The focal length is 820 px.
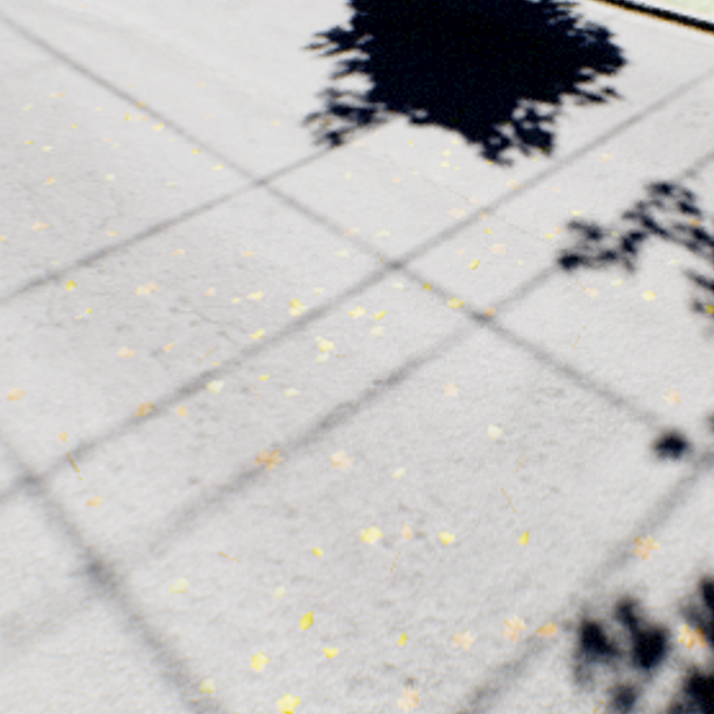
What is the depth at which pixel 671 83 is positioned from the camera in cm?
780

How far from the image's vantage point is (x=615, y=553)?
4246mm

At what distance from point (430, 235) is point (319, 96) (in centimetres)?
282

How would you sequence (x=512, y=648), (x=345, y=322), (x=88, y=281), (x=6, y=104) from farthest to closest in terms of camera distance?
1. (x=6, y=104)
2. (x=88, y=281)
3. (x=345, y=322)
4. (x=512, y=648)

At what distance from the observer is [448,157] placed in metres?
7.24

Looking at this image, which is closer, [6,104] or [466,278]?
[466,278]

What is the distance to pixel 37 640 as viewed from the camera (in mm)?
4492

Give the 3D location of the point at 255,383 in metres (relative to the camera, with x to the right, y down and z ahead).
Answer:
(-0.61, 0.13, 5.52)

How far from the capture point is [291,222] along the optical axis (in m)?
6.80

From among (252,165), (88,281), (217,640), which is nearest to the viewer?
(217,640)

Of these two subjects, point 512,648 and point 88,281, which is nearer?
point 512,648

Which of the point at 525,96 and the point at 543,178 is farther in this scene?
the point at 525,96

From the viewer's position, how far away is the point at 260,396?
5.43 metres

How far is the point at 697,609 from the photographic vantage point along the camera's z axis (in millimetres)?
3959

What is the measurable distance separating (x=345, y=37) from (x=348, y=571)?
7.04 m

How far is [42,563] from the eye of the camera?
481cm

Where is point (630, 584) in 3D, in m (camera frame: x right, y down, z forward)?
(1.37, 1.11, 4.11)

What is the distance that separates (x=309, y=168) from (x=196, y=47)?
3.36 m

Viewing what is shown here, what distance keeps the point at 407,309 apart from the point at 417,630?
7.67 feet

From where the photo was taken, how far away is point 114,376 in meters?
5.76

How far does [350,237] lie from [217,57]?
13.5 feet

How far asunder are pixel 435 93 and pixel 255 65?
87.6 inches

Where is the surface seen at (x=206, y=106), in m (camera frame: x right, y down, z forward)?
(-1.51, -2.61, 8.52)
